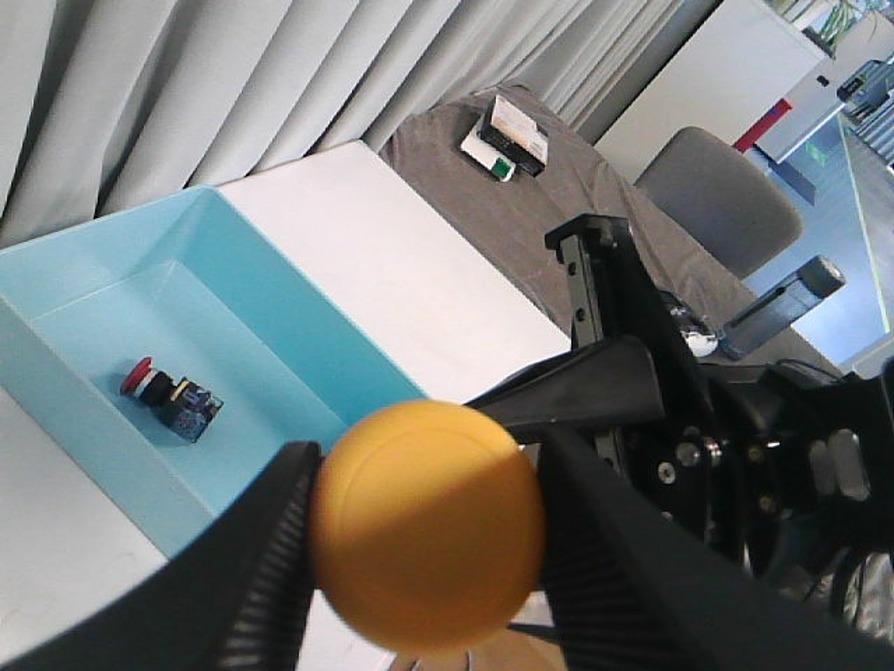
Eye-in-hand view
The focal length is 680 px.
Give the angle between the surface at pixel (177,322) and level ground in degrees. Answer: About 2 degrees.
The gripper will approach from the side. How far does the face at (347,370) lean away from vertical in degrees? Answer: About 3 degrees.
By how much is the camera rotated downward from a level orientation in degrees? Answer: About 38 degrees.
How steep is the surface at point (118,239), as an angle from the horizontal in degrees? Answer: About 88 degrees.
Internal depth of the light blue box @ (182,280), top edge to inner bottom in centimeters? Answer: About 9.9 cm.
